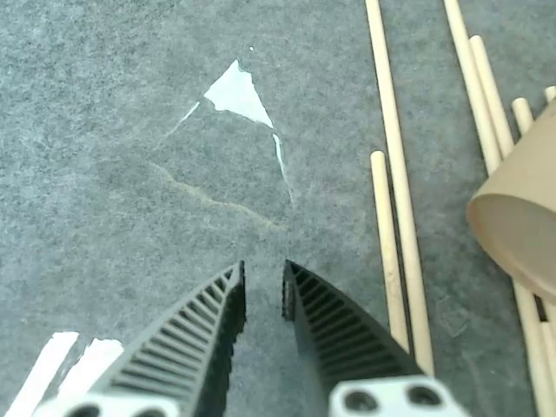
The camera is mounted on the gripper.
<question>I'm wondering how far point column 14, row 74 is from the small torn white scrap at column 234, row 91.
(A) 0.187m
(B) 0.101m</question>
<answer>(B)</answer>
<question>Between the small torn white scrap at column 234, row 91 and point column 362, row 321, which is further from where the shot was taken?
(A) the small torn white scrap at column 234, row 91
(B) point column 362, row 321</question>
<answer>(A)</answer>
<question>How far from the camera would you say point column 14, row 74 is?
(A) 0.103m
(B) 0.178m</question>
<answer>(B)</answer>
